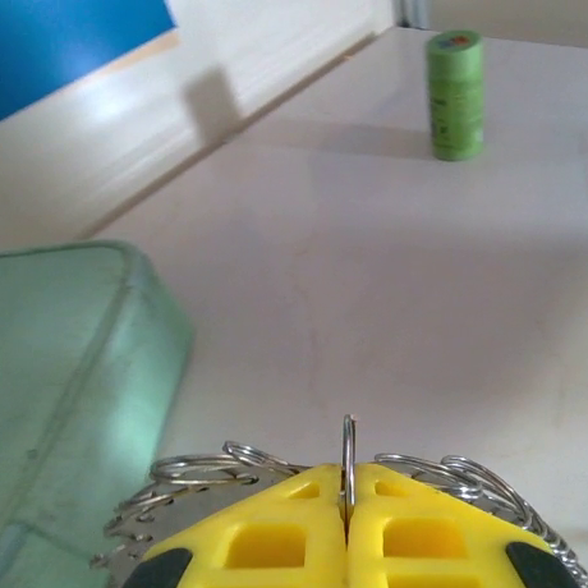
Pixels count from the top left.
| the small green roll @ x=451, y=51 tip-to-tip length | 4.5 in |
